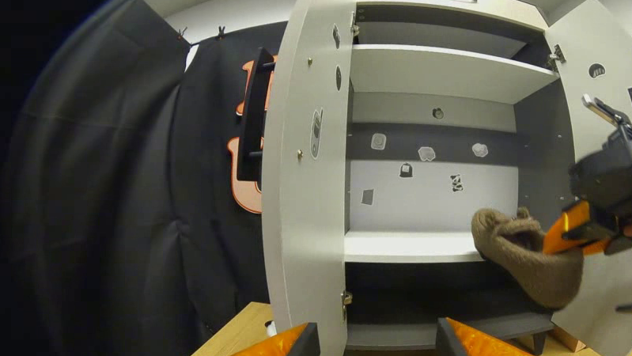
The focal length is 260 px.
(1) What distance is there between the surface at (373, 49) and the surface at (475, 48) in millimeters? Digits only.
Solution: 427
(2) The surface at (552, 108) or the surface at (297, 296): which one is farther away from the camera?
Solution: surface at (552, 108)
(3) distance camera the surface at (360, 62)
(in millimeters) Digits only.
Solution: 551
